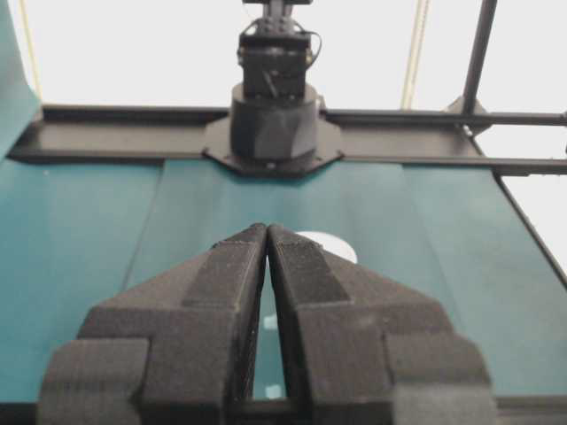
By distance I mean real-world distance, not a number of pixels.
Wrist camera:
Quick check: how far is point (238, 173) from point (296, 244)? 59 centimetres
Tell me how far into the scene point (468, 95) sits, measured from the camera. 94 centimetres
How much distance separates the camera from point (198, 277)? 11 centimetres
